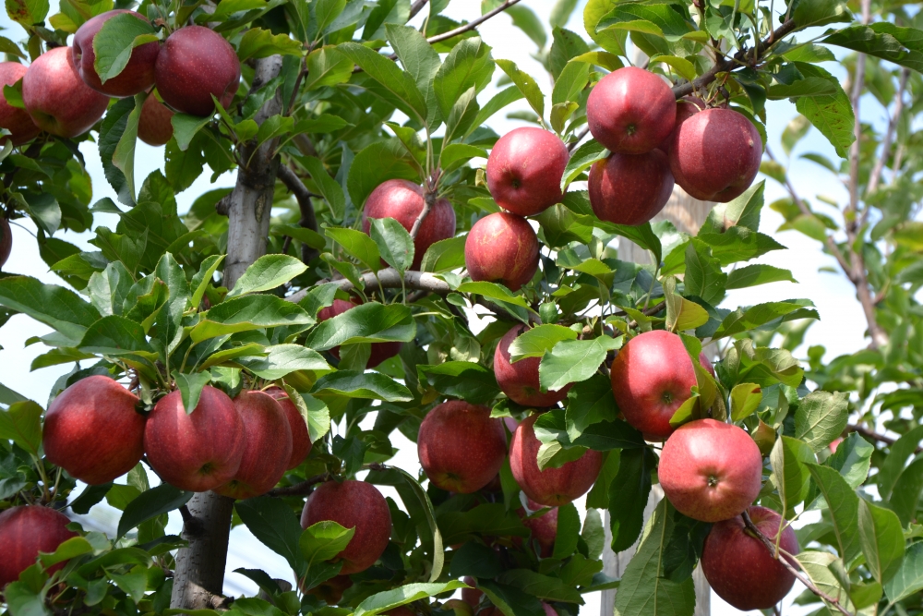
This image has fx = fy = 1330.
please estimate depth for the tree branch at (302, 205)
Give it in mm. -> About 1239 mm
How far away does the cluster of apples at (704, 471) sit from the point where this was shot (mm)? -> About 872 mm
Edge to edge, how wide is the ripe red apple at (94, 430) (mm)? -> About 74 mm
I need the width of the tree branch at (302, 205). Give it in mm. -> About 14 mm
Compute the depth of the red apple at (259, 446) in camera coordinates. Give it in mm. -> About 938 mm
